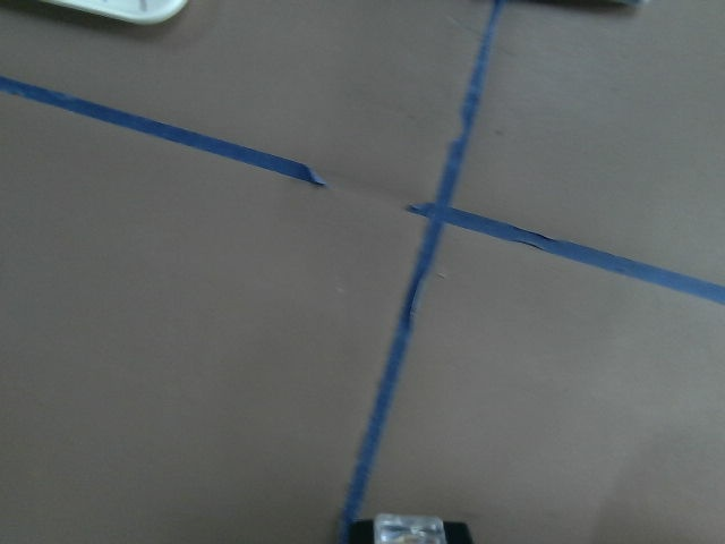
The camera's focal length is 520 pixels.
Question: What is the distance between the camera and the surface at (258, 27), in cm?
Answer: 34.1 cm

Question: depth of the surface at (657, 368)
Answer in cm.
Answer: 31.0 cm

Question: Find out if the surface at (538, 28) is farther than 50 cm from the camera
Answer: no

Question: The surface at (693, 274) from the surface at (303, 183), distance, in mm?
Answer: 243 mm

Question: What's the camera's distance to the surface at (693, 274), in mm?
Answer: 309 mm

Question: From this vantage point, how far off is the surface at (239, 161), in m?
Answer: 0.339 m

